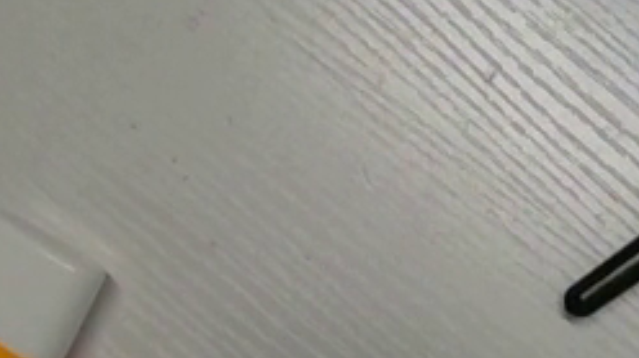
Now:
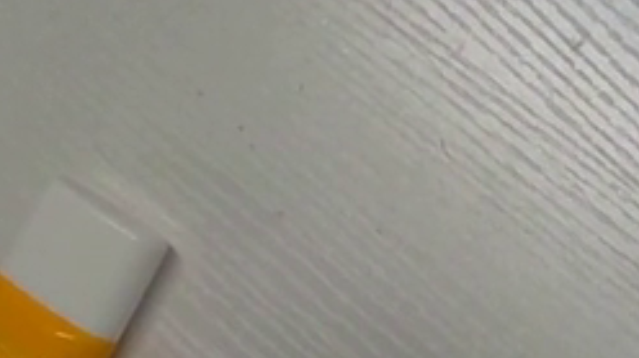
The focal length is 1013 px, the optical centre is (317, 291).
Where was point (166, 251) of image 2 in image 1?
[104, 280]
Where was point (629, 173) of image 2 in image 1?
[541, 199]
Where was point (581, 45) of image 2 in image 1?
[493, 77]
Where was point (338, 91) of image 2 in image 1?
[266, 124]
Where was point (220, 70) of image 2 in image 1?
[152, 105]
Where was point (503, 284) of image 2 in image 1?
[426, 306]
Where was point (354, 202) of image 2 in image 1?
[283, 230]
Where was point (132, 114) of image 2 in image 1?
[69, 148]
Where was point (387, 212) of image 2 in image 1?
[315, 239]
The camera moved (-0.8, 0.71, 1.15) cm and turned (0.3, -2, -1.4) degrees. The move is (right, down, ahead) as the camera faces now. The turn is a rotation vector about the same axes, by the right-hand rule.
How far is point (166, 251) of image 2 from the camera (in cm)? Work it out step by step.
In image 1: (104, 280)
Lens distortion: small
Without the rotation = (104, 280) rotated by (-0.3, 2, 1.4) degrees = (141, 281)
Shift in y = 281 − 251 = 30 px
Pixels from centre = 281 − 291 = -10 px
Depth = (focal length × move down − pixels from centre × move ahead) ÷ shift = (1013 × 0.71 − (-10) × 1.15) ÷ 30 = (719.23 − (-11.5)) ÷ 30 = 730.73 ÷ 30 = 24.4 cm
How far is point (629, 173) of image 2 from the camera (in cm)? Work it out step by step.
In image 1: (541, 199)
Lens distortion: small
Without the rotation = (541, 199) rotated by (-0.3, 2, 1.4) degrees = (580, 210)
Shift in x = 580 − 629 = -49 px
Pixels from centre = 580 − 317 = 263 px
Depth = (focal length × move right − pixels from centre × move ahead) ÷ shift = (1013 × (-0.8) − 263 × 1.15) ÷ (-49) = (-810.4 − 302.45) ÷ (-49) = -1112.85 ÷ (-49) = 22.7 cm
